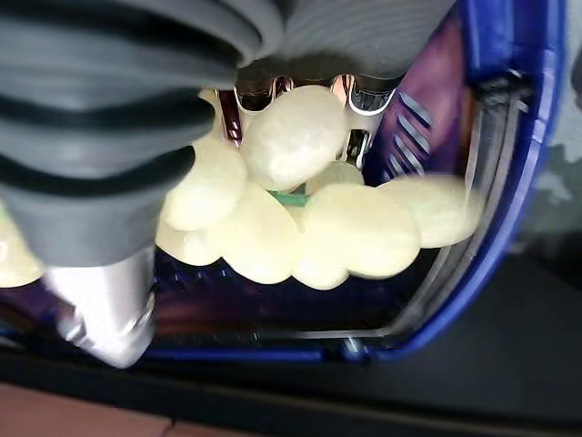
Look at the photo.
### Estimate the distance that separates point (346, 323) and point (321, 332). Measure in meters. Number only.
0.022

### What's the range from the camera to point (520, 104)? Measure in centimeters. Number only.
10.9

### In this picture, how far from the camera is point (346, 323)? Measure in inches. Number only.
9.4

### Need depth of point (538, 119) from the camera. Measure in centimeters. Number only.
10.6

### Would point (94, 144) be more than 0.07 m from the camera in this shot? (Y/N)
N

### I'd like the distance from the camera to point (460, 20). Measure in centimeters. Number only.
11.1

